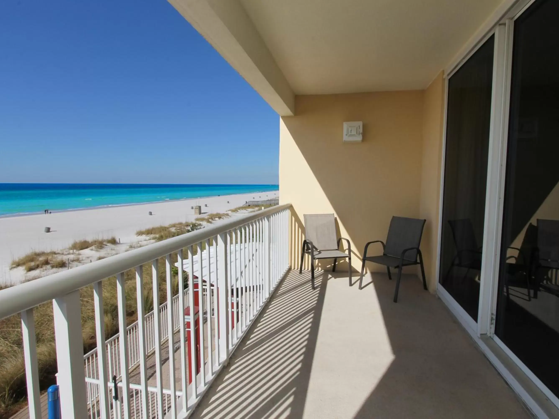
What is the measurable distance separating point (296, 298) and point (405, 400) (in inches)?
60.3

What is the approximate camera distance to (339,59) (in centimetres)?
271

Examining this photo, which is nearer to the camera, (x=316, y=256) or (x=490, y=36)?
(x=490, y=36)

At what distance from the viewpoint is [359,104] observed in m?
3.76

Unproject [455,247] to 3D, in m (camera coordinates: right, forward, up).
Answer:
(1.68, 2.64, -0.37)

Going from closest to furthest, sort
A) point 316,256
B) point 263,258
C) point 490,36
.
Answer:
point 490,36, point 263,258, point 316,256

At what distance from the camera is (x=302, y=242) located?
13.3ft

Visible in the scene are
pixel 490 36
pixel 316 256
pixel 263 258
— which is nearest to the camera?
pixel 490 36

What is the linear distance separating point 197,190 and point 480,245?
146 feet

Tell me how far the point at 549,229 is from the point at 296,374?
164 centimetres

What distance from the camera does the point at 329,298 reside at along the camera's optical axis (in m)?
3.00

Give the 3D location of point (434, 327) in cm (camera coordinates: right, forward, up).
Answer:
(131, 235, -100)

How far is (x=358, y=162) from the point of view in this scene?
381 centimetres

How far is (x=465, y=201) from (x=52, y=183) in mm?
49228

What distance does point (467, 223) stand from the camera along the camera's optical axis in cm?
238

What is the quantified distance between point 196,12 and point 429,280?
336cm

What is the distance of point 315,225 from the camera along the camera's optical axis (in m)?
3.80

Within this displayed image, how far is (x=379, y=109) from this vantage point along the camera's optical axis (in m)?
3.71

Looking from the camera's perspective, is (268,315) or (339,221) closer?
(268,315)

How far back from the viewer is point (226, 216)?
1622cm

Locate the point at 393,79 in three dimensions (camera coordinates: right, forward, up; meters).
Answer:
(1.33, 3.24, 1.52)

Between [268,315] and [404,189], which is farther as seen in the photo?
[404,189]

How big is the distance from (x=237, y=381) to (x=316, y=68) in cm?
288
